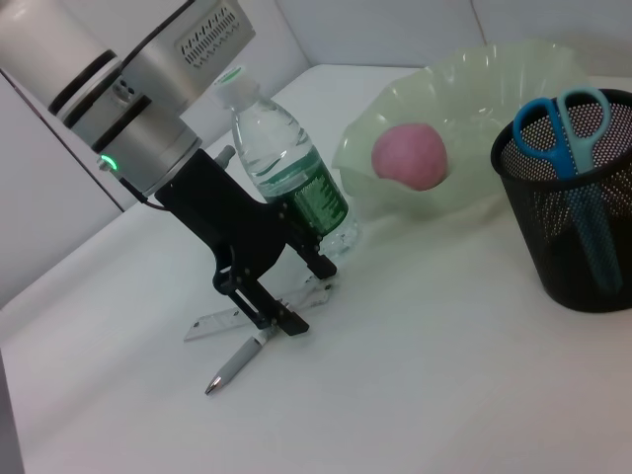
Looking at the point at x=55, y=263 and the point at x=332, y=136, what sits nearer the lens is the point at x=332, y=136.
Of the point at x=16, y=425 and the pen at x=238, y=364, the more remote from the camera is the point at x=16, y=425.
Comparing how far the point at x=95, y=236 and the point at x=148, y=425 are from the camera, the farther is the point at x=95, y=236.
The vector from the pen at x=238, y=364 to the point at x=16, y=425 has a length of 25.7 cm.
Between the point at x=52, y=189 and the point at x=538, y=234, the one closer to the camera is the point at x=538, y=234.
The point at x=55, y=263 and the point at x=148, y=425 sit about 45.3 cm from each other.
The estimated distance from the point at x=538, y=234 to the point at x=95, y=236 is 67.2 cm.
